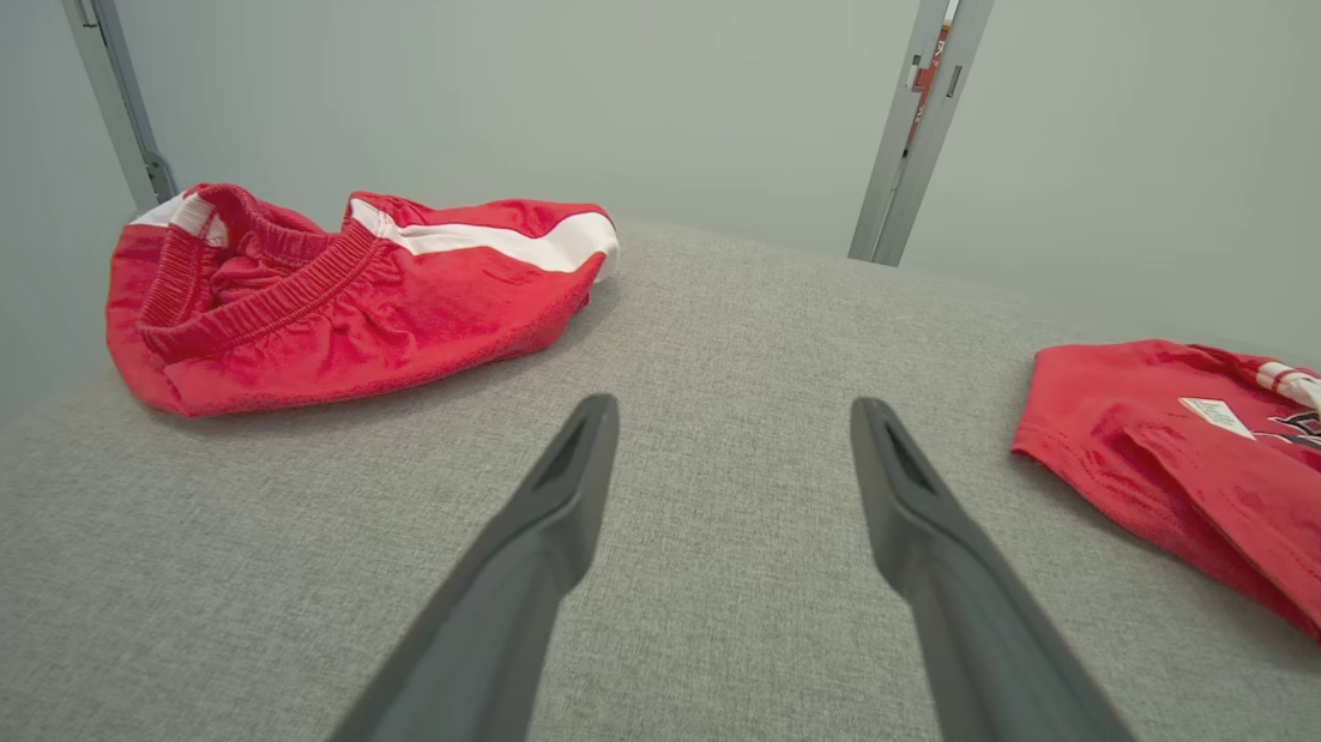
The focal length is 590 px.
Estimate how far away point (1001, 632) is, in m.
0.06
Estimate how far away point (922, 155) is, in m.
0.72
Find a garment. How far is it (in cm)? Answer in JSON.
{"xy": [276, 314], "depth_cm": 25.3}
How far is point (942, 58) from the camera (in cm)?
66.3
